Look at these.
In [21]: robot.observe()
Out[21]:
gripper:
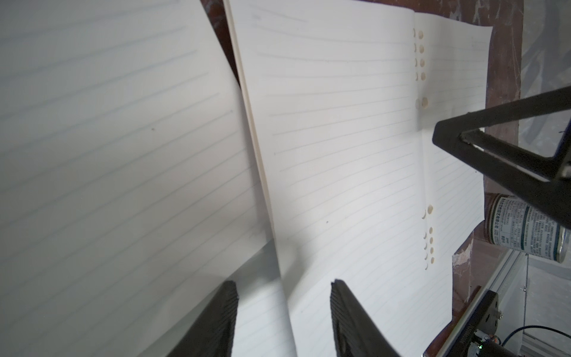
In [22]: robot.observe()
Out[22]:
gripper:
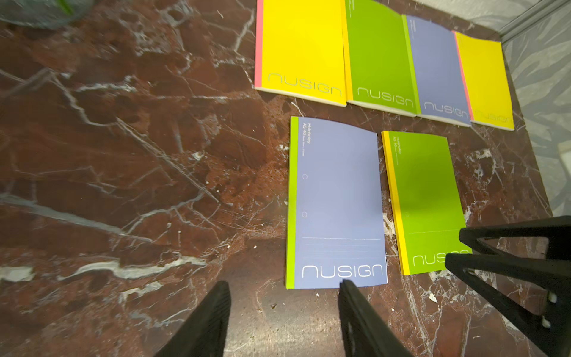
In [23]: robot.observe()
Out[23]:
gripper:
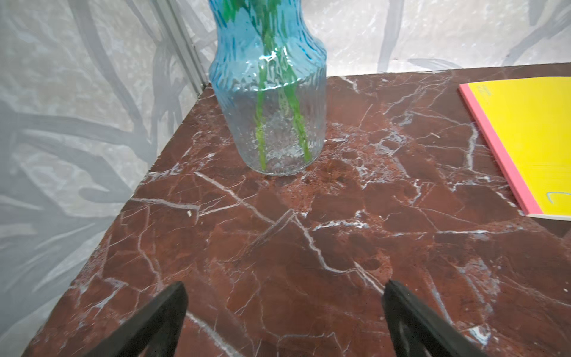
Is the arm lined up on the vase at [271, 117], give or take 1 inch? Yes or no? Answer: no
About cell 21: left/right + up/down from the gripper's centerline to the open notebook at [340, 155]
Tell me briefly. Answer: About 1.3 inches to the right and 1.8 inches up.
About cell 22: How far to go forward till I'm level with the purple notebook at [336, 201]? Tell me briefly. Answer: Close to 6.9 inches.
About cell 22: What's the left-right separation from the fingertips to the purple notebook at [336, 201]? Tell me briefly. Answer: Maybe 2.9 inches to the right.
